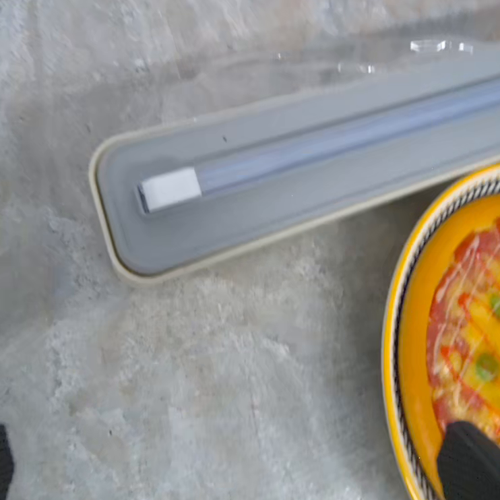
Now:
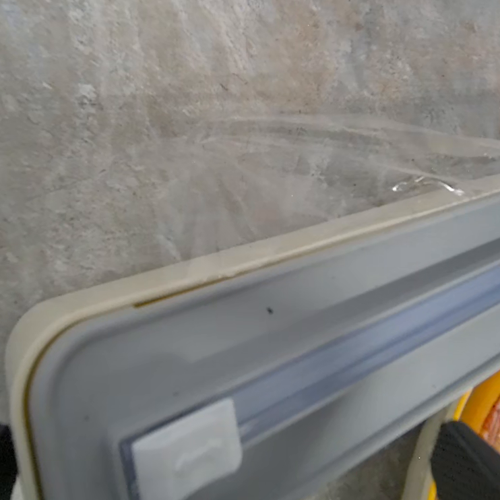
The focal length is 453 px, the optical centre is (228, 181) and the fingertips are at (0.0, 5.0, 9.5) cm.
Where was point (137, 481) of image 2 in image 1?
[145, 200]
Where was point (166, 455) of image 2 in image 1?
[157, 185]
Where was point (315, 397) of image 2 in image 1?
[258, 176]
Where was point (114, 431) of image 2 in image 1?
[136, 184]
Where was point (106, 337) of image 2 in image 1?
[131, 146]
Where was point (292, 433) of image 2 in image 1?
[248, 198]
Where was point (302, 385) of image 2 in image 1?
[248, 169]
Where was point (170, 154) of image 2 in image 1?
[193, 91]
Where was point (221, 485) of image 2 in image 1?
[209, 217]
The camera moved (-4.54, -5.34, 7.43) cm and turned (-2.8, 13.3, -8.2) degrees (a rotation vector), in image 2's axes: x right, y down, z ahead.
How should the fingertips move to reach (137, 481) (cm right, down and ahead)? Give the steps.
In image 1: (145, 200)
Lens distortion: small
Corrected for the turn = (145, 200) rotated by (2.8, -13.3, 8.2) degrees = (29, 158)
Shift in y = 158 - 481 = -323 px
Pixels from centre = 158 - 181 = -23 px
Depth = (focal length * move down - pixels from centre * move ahead) / shift = (453 * (-5.34) - (-23) * 7.43) / (-323) = (-2419.02 - (-170.89)) / (-323) = -2248.13 / (-323) = 7.0 cm
Right of the camera ≈ -1.4 cm
Down from the camera ≈ 4.3 cm
From the fingertips = (right, down, depth) - fingertips = (-1.4, 4.3, 7.0) - (0.0, 5.0, 9.5) = (-1.4, -0.7, -2.5) cm
If I closed now, would that point be between the fingertips? no
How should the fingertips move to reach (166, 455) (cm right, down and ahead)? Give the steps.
In image 1: (157, 185)
Lens distortion: small
Corrected for the turn = (157, 185) rotated by (2.8, -13.3, 8.2) degrees = (45, 144)
Shift in y = 144 - 455 = -311 px
Pixels from centre = 144 - 181 = -37 px
Depth = (focal length * move down - pixels from centre * move ahead) / shift = (453 * (-5.34) - (-37) * 7.43) / (-311) = (-2419.02 - (-274.91)) / (-311) = -2144.11 / (-311) = 6.9 cm
Right of the camera ≈ -0.9 cm
Down from the camera ≈ 3.9 cm
From the fingertips = (right, down, depth) - fingertips = (-0.9, 3.9, 6.9) - (0.0, 5.0, 9.5) = (-0.9, -1.1, -2.6) cm
If I closed now, would that point be between the fingertips? no
